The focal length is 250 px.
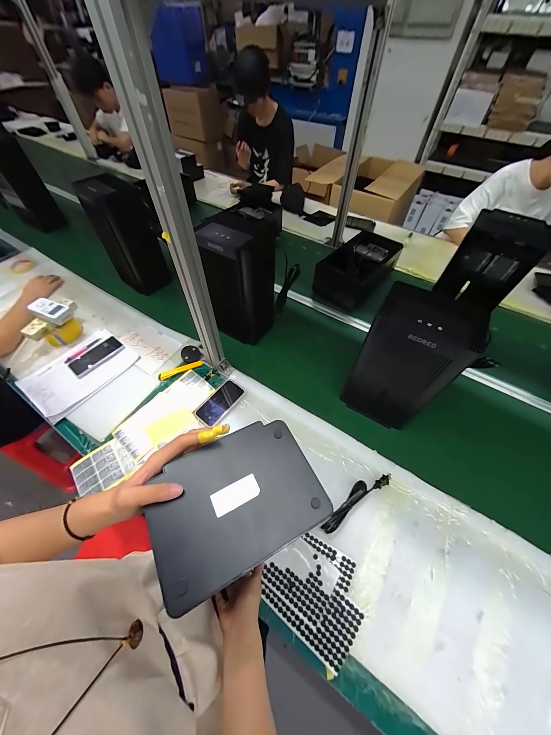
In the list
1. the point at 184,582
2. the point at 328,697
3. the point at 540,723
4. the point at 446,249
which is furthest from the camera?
the point at 446,249

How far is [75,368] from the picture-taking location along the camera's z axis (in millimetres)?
806

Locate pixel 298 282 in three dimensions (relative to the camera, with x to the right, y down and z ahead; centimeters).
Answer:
(9.3, -34.6, 102.6)

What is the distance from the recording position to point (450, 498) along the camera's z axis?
604mm

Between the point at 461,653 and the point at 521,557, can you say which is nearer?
the point at 461,653

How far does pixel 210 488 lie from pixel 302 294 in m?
0.88

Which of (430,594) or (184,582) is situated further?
(430,594)

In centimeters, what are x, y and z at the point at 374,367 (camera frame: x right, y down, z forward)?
(23.6, 0.0, 60.5)

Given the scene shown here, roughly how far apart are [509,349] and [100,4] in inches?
48.60

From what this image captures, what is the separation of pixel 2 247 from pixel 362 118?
1.64m

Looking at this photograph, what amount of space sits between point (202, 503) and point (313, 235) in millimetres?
1392

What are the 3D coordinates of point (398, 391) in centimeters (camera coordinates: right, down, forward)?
(29.8, 5.9, 61.5)

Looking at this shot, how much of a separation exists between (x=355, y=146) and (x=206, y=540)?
1.24m

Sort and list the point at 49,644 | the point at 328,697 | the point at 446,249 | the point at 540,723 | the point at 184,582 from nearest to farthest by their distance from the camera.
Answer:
1. the point at 49,644
2. the point at 184,582
3. the point at 540,723
4. the point at 328,697
5. the point at 446,249

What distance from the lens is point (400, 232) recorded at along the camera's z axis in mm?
1332

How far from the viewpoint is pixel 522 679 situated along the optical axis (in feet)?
1.50

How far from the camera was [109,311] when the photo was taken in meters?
0.96

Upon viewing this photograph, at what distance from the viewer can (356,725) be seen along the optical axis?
2.846ft

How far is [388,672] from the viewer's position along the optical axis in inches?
18.09

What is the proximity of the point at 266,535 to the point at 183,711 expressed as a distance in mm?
152

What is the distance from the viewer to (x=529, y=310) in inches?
40.02

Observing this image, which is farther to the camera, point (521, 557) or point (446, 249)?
point (446, 249)

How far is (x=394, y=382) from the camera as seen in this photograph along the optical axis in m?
0.60
